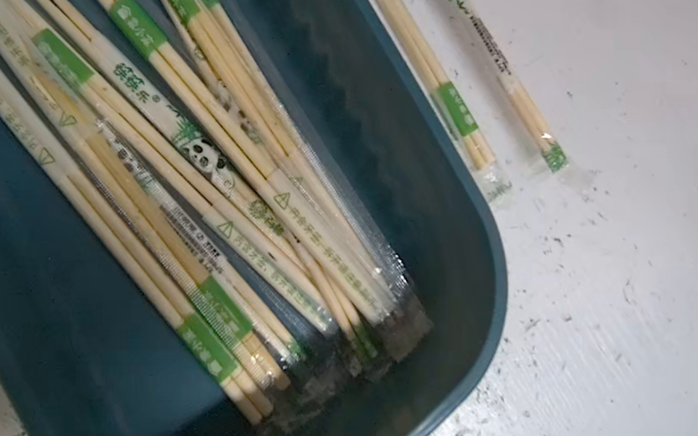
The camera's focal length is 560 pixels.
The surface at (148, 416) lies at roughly 21.7 centimetres from the camera.
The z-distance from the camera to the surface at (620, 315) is 31.1 centimetres.
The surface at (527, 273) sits 29.5 centimetres from the camera.
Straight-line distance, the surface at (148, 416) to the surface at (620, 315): 23.8 centimetres.
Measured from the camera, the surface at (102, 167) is 22.0 centimetres away.
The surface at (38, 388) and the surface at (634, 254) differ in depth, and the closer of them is the surface at (38, 388).
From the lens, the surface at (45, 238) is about 21.3 centimetres away.
